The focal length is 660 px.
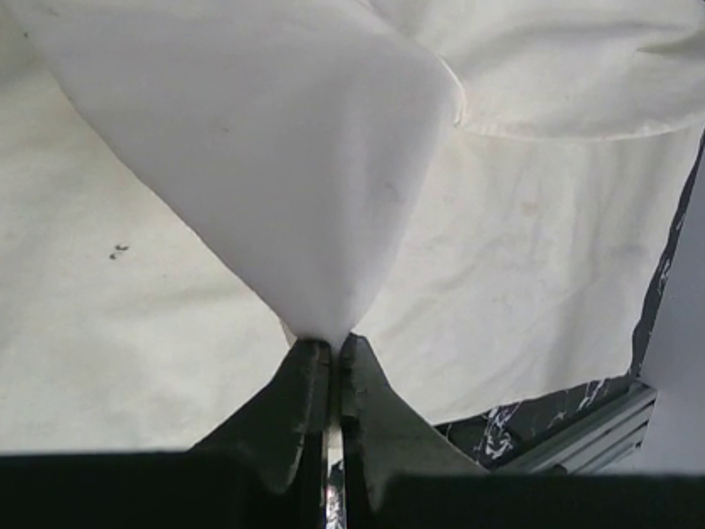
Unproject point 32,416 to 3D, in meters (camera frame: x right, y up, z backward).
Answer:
(-0.128, -0.061, -0.261)

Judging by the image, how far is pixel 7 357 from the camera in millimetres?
246

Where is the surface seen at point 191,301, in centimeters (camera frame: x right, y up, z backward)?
(-7.2, -1.7, -29.6)

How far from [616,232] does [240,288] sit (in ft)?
1.250

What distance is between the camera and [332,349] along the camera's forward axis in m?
0.128

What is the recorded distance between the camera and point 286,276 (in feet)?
0.467

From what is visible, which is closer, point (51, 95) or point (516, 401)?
point (51, 95)

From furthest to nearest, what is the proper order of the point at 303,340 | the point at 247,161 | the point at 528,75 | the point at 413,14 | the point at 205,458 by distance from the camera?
1. the point at 528,75
2. the point at 413,14
3. the point at 247,161
4. the point at 303,340
5. the point at 205,458

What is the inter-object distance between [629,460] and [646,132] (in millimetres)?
474

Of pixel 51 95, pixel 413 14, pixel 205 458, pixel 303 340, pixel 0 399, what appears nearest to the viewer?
pixel 205 458

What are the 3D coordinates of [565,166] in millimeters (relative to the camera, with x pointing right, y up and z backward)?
(154, 71, -476)

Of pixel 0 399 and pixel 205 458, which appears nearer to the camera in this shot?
pixel 205 458

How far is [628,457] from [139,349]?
0.696m

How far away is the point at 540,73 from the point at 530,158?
57 mm

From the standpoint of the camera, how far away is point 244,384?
0.334 meters

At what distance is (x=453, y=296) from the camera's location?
43.5cm

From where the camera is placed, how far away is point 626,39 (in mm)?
468

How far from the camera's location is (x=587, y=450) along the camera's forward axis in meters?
0.696

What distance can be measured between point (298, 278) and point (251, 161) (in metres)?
0.035

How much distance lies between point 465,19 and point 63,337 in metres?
0.258

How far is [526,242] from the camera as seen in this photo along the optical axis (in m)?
0.475

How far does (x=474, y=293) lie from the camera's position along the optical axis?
1.475 feet

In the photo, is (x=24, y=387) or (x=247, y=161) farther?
(x=24, y=387)
